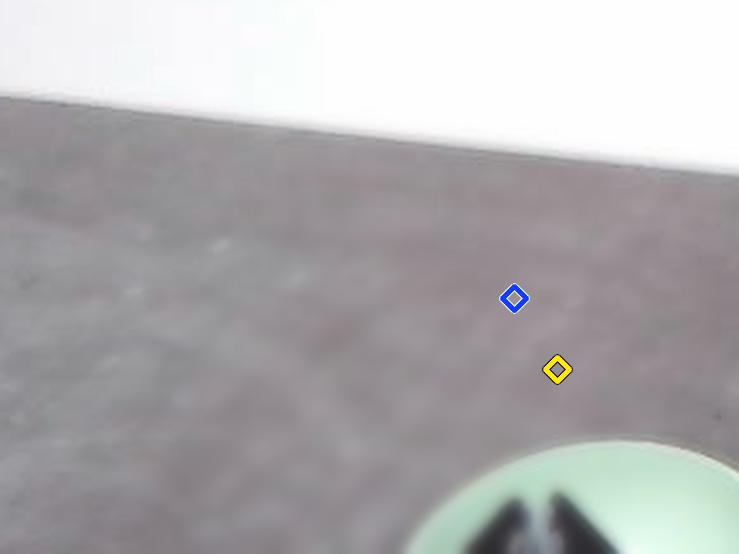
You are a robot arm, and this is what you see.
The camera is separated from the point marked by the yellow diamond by 612 millimeters.
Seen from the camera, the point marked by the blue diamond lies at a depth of 682 millimeters.
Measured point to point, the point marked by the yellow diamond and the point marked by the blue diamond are 81 millimeters apart.
